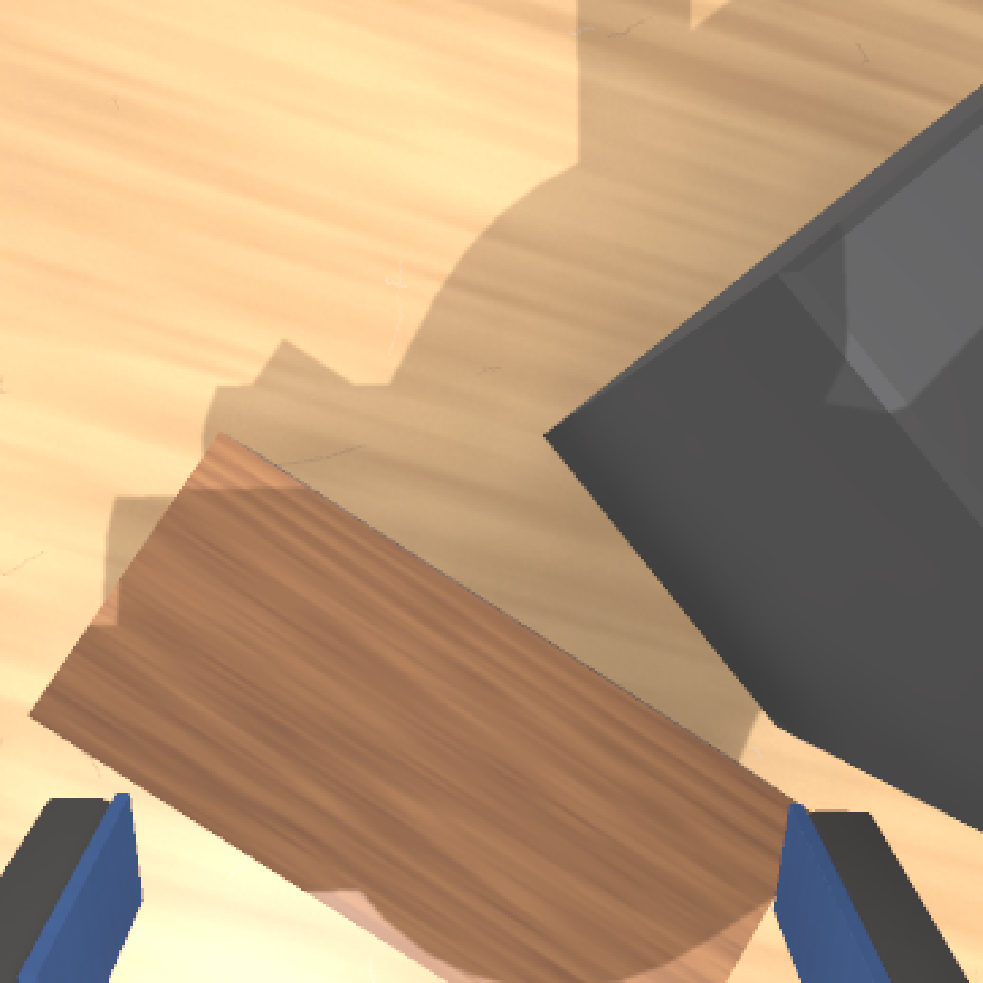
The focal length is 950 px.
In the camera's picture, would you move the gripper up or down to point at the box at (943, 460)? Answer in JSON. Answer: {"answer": "up"}
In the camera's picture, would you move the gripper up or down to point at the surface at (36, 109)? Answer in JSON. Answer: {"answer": "up"}
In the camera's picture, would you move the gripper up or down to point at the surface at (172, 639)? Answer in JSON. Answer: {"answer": "up"}
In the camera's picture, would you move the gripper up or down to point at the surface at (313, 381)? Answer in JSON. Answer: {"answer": "up"}
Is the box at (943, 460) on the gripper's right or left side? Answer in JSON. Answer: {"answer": "right"}
